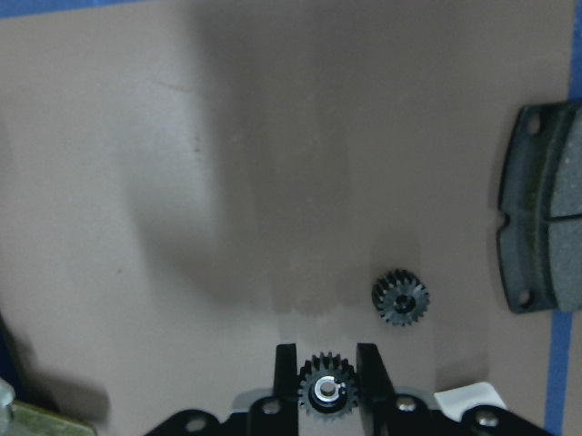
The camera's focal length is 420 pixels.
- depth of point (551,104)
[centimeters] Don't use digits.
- Sixteen centimetres.
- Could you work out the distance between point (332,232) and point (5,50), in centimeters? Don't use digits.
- Thirteen centimetres.
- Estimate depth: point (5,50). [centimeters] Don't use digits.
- Fourteen centimetres.
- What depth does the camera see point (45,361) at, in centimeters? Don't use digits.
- Eighteen centimetres.
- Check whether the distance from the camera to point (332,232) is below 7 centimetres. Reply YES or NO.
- NO.
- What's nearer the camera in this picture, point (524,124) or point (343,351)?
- Point (524,124).
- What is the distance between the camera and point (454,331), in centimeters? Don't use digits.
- Nineteen centimetres.
